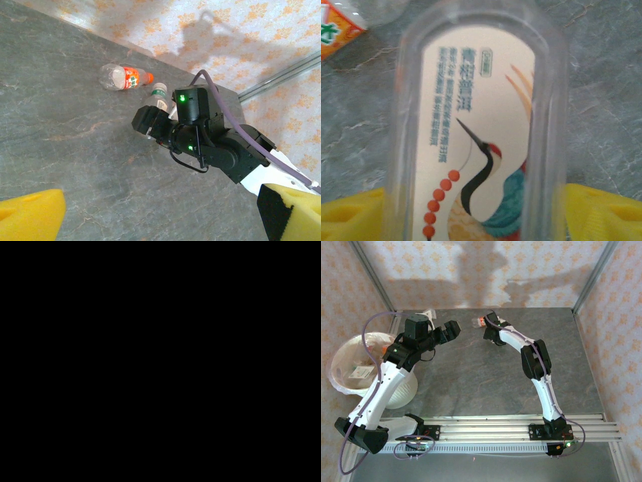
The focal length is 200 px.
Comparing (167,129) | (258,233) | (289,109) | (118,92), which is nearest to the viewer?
(167,129)

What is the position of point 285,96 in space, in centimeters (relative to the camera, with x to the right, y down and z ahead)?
(50.4, -9.8, 77.2)

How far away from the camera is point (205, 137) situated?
0.297m

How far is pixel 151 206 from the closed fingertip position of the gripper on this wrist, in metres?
0.388

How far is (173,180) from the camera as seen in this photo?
0.508 metres

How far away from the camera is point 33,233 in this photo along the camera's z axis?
0.074 metres

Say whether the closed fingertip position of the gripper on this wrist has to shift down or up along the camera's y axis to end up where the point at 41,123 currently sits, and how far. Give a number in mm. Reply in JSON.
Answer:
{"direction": "up", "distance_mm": 29}

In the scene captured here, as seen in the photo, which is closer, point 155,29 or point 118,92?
point 118,92

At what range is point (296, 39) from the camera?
2.067ft

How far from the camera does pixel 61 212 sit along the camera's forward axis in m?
0.093

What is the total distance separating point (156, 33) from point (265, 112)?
0.571m

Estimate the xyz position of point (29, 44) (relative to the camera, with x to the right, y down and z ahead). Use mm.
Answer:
(-278, -166, 423)

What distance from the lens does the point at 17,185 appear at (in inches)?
12.67

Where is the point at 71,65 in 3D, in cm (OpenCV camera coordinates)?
(-20.3, -13.1, 46.3)

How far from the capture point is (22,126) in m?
0.357

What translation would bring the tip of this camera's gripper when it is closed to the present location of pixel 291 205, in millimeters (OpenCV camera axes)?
(46, -5, -24)

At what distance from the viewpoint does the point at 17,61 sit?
395mm

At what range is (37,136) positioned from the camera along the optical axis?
0.366m

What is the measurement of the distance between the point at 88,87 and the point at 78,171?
0.196m

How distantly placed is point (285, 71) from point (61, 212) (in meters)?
0.895

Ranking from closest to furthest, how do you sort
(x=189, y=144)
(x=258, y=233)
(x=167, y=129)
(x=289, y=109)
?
(x=189, y=144), (x=167, y=129), (x=258, y=233), (x=289, y=109)

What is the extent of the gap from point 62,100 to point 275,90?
79.8cm

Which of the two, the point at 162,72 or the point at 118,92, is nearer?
the point at 118,92

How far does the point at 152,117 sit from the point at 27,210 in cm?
34.3

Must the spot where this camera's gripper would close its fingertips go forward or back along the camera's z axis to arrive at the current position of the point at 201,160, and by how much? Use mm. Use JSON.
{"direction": "forward", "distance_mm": 215}

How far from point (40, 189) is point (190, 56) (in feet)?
1.845

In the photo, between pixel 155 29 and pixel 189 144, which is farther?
pixel 155 29
